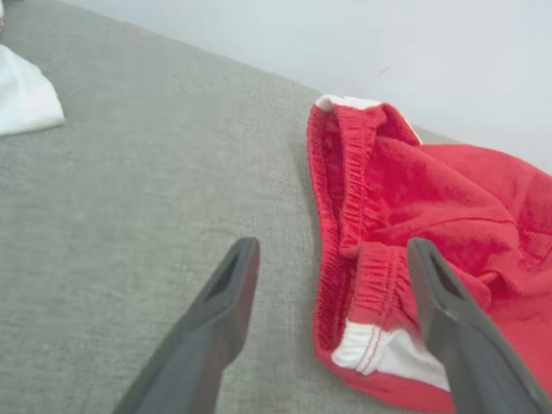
What's the camera's distance to the garment @ (x=504, y=253)? (Unit: cm)
Answer "not visible" if you can't see it.
=> 19.2 centimetres
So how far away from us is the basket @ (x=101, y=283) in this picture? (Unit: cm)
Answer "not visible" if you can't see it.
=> not visible
How far from the camera would you say the spot at (x=98, y=177) is? (Unit: cm)
=> 21.0 centimetres
